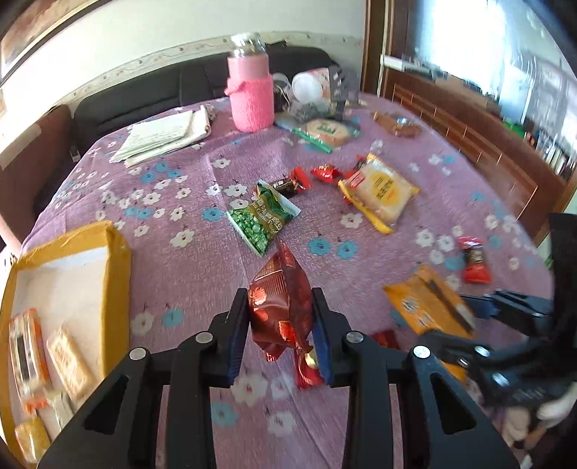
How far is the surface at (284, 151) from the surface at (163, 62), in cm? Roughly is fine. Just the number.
148
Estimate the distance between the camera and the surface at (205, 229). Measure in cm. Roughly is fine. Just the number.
23
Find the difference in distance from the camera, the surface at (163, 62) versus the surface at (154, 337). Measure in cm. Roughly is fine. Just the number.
85
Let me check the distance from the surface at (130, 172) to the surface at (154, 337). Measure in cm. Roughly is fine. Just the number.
24
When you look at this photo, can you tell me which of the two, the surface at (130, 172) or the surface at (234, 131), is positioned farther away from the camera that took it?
surface at (234, 131)
